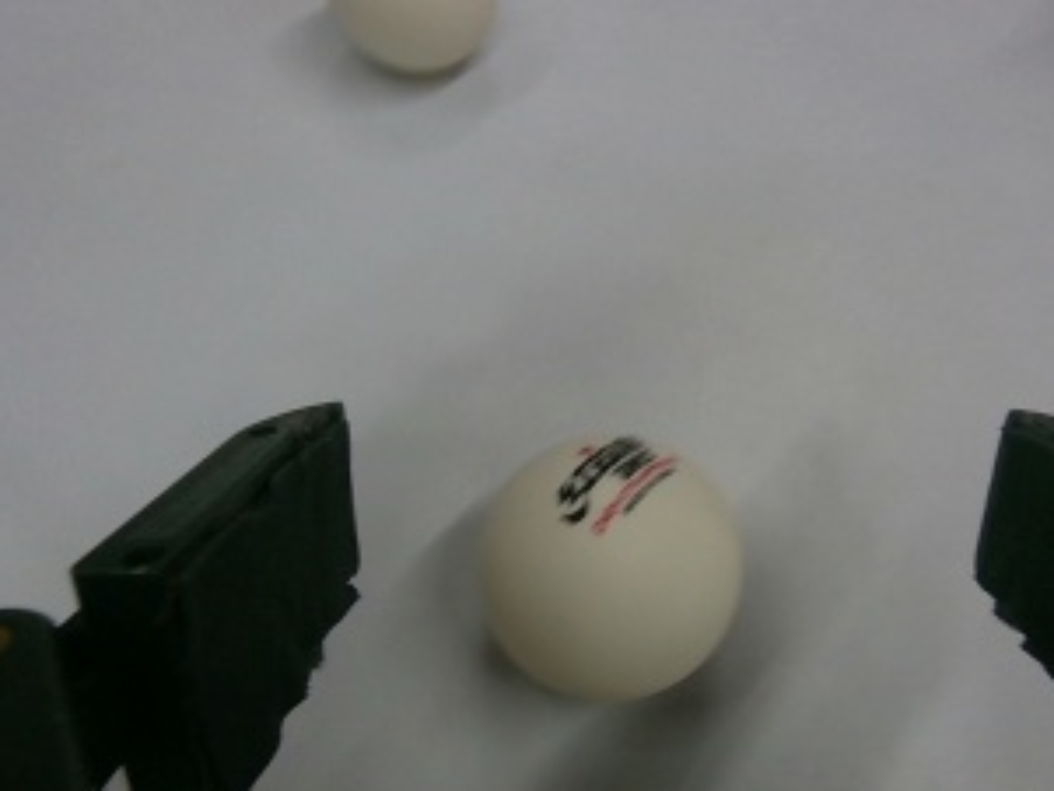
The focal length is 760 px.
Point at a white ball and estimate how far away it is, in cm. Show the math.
Pixel: (611, 551)
Edges: (481, 568), (740, 568)
Size in pixels = 740 − 481 = 259 px
Real size ≈ 3.7 cm
Depth = focal length × real size / size in pixels = 760 × 3.7 / 259 = 10.9 cm
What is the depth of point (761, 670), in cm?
13.3
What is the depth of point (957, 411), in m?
0.160
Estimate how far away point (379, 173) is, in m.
0.175
